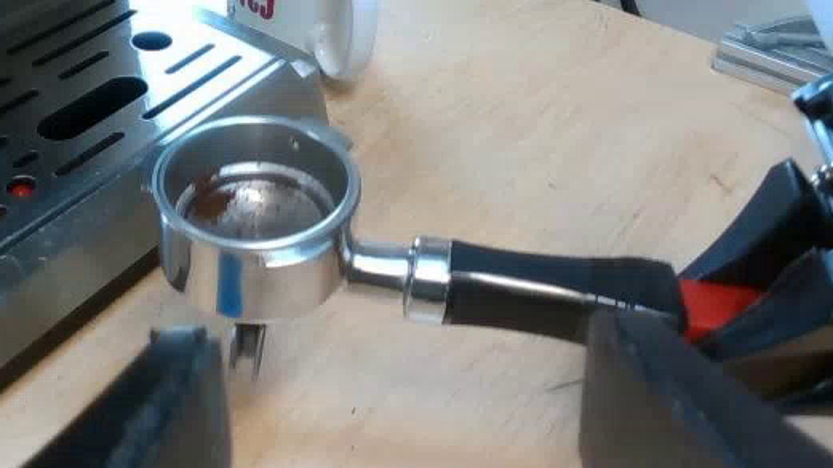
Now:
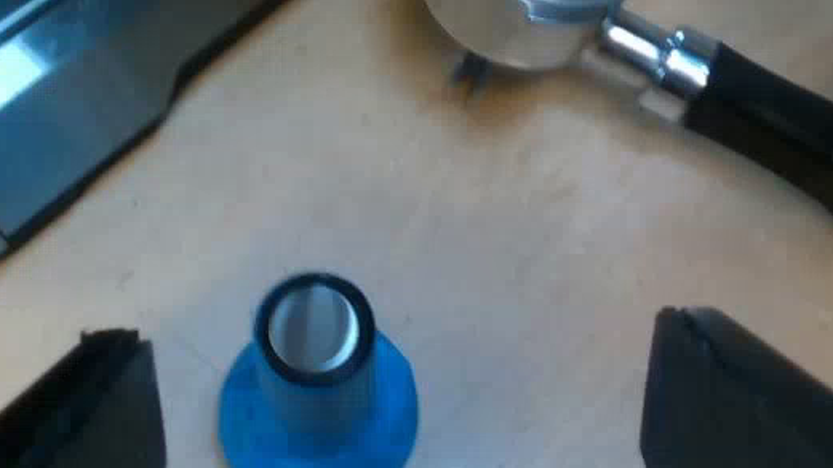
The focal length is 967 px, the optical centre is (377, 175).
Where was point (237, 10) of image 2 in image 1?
out of view
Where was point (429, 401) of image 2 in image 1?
out of view
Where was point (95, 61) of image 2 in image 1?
out of view
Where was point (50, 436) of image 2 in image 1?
on the gripper
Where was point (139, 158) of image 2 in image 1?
out of view
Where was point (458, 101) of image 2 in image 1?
hidden
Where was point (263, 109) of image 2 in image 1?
[22, 449]
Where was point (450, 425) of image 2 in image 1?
out of view
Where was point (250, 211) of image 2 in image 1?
out of view
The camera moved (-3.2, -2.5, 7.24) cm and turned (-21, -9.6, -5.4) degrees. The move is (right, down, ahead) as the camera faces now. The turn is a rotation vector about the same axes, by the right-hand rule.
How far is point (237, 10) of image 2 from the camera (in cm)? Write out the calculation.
Same point in image 1: out of view, so can't triangulate
Depth ≈ 28.4 cm
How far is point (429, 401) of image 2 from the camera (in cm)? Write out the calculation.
Same point in image 1: out of view, so can't triangulate
Depth ≈ 25.8 cm
